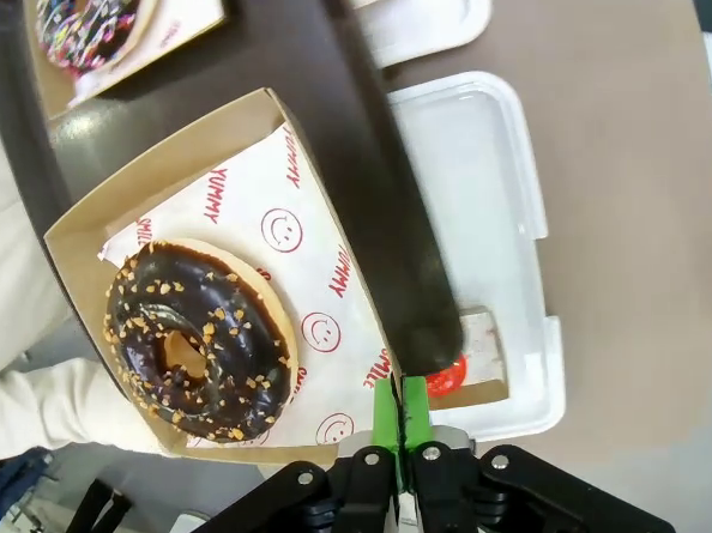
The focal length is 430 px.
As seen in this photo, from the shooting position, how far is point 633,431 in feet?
1.732

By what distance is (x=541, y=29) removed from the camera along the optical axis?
358 mm

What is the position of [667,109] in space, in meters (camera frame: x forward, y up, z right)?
(0.356, 0.170, 0.330)

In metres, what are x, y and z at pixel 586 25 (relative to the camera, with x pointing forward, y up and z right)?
(0.344, 0.243, 0.229)

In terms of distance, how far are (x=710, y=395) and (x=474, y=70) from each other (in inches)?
22.72

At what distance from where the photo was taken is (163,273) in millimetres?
148

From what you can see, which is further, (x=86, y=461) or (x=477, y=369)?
(x=86, y=461)

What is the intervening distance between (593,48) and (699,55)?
13.4 centimetres

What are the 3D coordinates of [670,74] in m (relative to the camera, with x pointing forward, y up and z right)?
(0.340, 0.206, 0.330)

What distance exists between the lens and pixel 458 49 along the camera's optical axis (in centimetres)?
38.5

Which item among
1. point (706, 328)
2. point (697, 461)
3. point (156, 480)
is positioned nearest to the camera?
point (706, 328)

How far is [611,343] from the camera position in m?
0.479

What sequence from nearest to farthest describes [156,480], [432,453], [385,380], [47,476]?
[432,453] < [385,380] < [156,480] < [47,476]

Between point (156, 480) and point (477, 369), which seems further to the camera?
point (156, 480)

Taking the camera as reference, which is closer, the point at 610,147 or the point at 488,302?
the point at 610,147

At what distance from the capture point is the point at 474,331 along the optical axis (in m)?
0.502

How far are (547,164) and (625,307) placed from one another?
0.675 feet

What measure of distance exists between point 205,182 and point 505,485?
139 millimetres

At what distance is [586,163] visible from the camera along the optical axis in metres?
0.403

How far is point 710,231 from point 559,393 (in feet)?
0.924

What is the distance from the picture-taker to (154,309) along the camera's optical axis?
151mm

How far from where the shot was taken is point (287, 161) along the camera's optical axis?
0.477 ft

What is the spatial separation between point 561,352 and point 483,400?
0.116m
